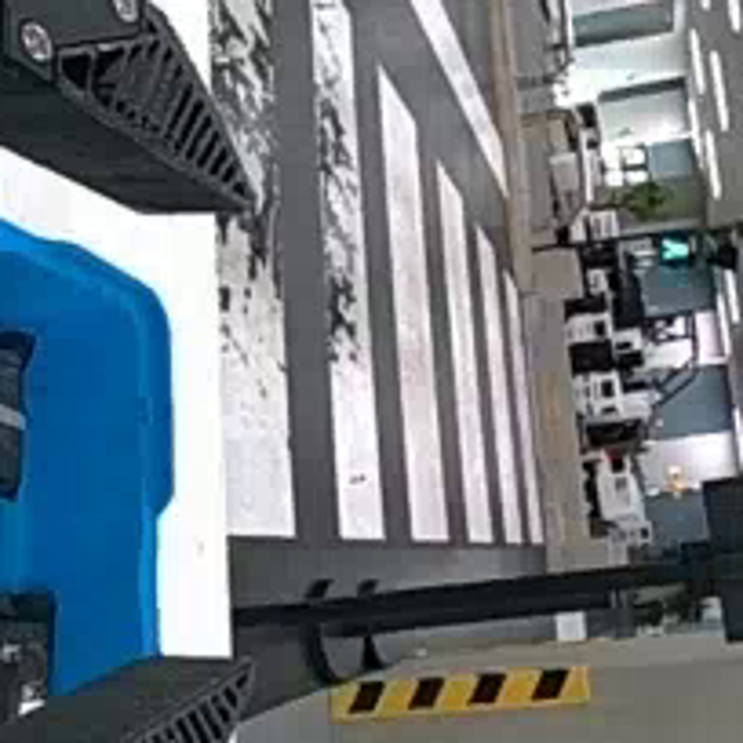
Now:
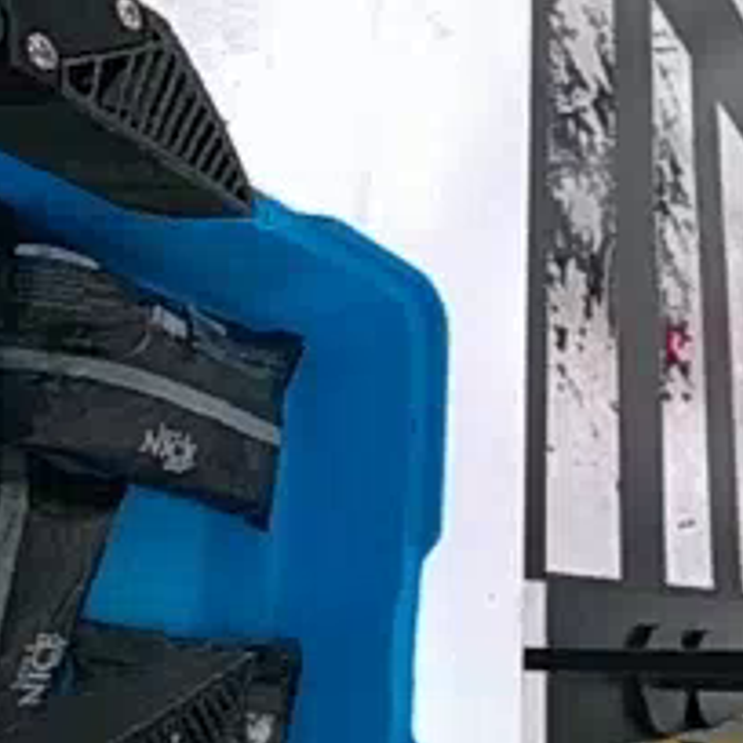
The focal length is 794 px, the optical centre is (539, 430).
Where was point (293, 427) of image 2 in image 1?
[33, 413]
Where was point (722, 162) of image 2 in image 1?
[383, 125]
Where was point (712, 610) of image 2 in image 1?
[383, 559]
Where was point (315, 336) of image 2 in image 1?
[46, 336]
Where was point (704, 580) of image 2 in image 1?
[376, 532]
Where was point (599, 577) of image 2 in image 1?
[273, 536]
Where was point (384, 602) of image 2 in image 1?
[130, 552]
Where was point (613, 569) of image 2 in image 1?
[287, 528]
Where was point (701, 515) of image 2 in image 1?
[371, 470]
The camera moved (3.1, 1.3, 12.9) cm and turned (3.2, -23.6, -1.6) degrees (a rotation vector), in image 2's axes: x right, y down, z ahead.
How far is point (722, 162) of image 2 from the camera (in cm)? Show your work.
Same point in image 1: (383, 125)
Lens distortion: small
Corrected for the turn = (383, 125) rotated by (-3.2, 23.6, 1.6) degrees = (723, 174)
Shift in y = 174 - 162 = 12 px
Pixels from centre = 174 - 430 = -256 px
Depth = (focal length * move down - pixels from centre * move ahead) / shift = (794 * 1.3 - (-256) * 12.9) / 12 = (1032.2 - (-3302.4)) / 12 = 4334.6 / 12 = 361.2 cm
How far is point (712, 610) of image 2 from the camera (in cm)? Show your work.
Same point in image 1: (383, 559)
Lens distortion: small
Corrected for the turn = (383, 559) rotated by (-3.2, 23.6, 1.6) degrees = (711, 606)
Shift in y = 606 - 610 = -4 px, too small to triangulate
Depth ~ 289.7 cm
